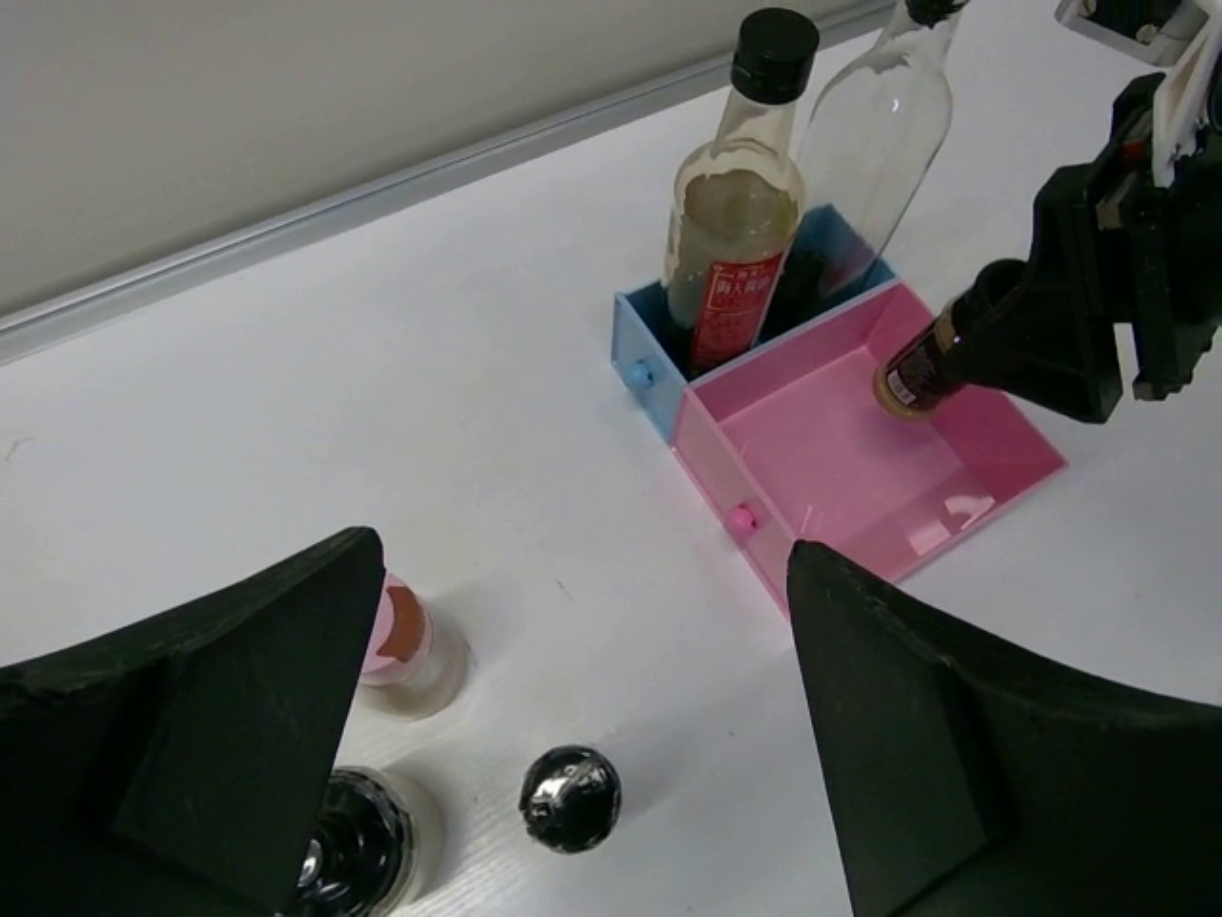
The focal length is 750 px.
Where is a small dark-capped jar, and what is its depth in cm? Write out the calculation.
Location: (569, 795)
Opposite edges: (520, 799), (621, 799)
Size in pixels = 621 - 520 = 101 px
Physical size ≈ 4.1 cm
Depth = focal length · physical size / size in pixels = 750 · 4.1 / 101 = 30.4 cm
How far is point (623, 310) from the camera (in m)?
0.448
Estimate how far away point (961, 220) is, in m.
0.586
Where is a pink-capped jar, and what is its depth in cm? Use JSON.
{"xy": [392, 640], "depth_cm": 32.4}
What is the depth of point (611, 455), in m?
0.484
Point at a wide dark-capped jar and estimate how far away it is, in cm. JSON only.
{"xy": [354, 864], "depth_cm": 28.2}
